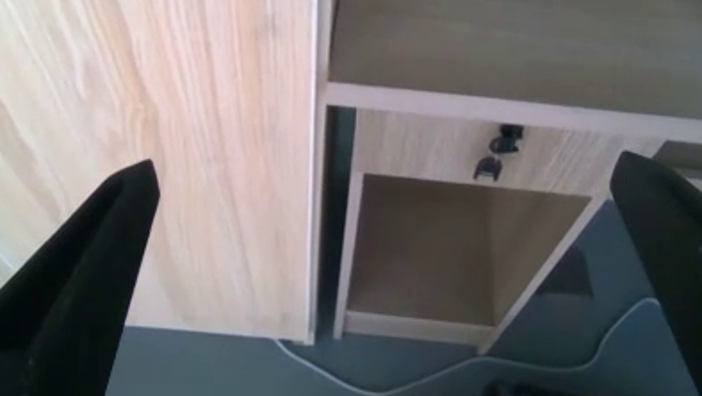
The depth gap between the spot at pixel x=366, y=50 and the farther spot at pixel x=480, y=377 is 56.6cm.
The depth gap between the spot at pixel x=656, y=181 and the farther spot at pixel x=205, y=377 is 95.8cm.
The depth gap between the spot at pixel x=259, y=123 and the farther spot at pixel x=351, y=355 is 54.9cm.
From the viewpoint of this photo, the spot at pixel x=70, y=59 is 51.5cm away.
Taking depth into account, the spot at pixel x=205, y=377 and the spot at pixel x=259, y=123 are 67.8cm apart.
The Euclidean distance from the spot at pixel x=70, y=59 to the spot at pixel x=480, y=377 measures 89.9cm.
